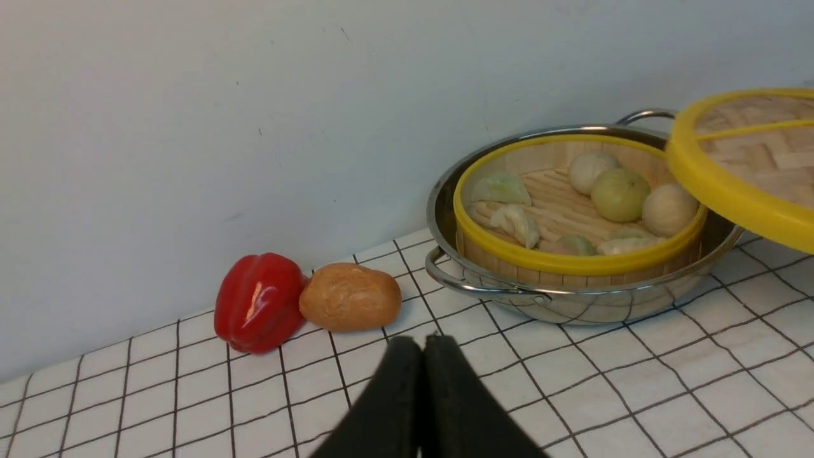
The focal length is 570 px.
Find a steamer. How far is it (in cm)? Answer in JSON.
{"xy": [572, 209], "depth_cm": 56.4}
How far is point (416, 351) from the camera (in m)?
0.106
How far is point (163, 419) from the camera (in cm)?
49.0
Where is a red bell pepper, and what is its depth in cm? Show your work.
Position in the image: (257, 302)
Endpoints: (257, 354), (263, 254)
Span in the image = √((263 − 257)² + (354 − 254)²) = 100 px
Actual span ≈ 9.1 cm
Distance = focal length × actual span / span in the image = 570 × 9.1 / 100 = 51.9 cm
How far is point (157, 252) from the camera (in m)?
0.558
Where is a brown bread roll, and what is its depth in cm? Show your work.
Position in the image: (350, 296)
Endpoints: (305, 286), (398, 313)
Span in the image = √((398 − 305)² + (313 − 286)²) = 97 px
Actual span ≈ 8.8 cm
Distance = focal length × actual span / span in the image = 570 × 8.8 / 97 = 51.7 cm
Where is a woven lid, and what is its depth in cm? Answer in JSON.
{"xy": [750, 159], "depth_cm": 38.4}
